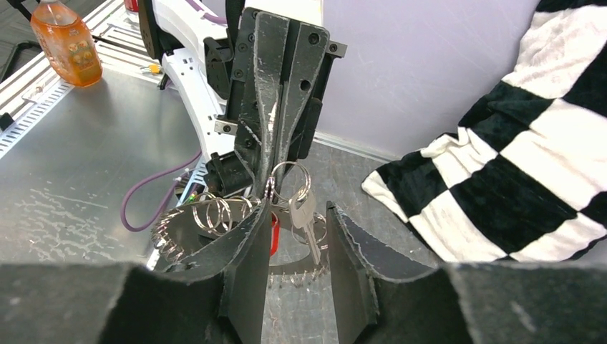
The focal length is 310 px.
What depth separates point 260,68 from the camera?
0.201 meters

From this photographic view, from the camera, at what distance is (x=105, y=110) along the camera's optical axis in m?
0.698

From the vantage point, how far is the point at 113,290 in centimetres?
3.2

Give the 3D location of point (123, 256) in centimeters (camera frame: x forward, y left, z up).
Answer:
(53.6, 31.2, -14.6)

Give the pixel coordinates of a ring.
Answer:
(290,180)

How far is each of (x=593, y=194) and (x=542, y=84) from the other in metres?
0.203

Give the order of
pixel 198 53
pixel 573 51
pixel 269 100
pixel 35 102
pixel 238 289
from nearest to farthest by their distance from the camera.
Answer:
pixel 238 289 → pixel 269 100 → pixel 198 53 → pixel 573 51 → pixel 35 102

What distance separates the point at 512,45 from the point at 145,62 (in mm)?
855

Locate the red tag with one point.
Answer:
(274, 232)

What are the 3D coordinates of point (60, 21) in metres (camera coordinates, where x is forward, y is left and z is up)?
(0.605, 0.476, 0.299)

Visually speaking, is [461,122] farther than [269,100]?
Yes

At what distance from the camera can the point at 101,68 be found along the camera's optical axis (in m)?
0.727

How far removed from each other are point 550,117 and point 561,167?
86 mm

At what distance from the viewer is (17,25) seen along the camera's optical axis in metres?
1.772

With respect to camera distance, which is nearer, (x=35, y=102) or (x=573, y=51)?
(x=573, y=51)

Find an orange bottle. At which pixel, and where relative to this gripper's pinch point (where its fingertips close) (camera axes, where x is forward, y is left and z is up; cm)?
[67, 43], offset (47.2, 47.4, 28.0)

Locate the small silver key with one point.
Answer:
[303,216]

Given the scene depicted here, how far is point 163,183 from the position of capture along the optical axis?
632mm

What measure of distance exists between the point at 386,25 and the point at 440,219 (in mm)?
419

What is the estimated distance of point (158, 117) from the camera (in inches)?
28.48

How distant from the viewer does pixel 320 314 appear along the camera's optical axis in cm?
56.4
